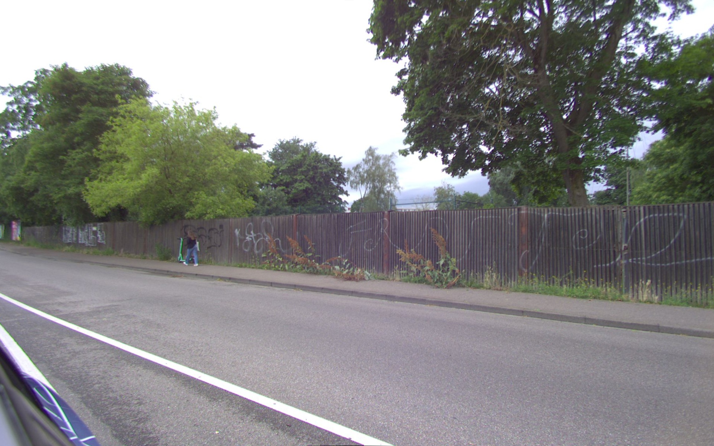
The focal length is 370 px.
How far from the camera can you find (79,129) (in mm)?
21539

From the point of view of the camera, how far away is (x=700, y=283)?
23.9 ft

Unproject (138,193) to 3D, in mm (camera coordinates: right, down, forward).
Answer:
(-9047, -1188, 15790)

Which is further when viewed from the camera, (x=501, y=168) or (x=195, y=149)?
(x=195, y=149)

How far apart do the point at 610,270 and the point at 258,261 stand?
38.6ft

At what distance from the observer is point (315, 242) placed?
13.3 meters

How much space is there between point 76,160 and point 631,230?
2507cm

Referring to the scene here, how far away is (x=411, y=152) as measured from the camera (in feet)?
56.2

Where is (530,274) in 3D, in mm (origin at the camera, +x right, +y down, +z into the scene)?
(4386, 1269, 9111)

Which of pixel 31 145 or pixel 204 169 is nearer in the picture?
pixel 204 169

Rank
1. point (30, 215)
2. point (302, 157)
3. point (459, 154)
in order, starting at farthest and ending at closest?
point (302, 157)
point (30, 215)
point (459, 154)

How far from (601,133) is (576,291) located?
8.32 m

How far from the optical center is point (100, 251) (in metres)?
24.4

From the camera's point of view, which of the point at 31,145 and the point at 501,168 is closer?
the point at 501,168

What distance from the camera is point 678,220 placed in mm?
7548

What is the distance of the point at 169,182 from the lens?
1944 centimetres

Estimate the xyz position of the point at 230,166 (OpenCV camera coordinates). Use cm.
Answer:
(-656, -293, 2014)

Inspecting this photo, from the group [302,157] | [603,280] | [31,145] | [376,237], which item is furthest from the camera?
[302,157]

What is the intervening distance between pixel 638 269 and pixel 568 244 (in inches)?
54.4

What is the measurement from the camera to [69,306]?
770 centimetres

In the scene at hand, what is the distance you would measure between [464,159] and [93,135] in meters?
22.0

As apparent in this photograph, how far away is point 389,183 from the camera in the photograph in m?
78.9

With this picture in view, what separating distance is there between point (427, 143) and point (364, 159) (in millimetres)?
63546
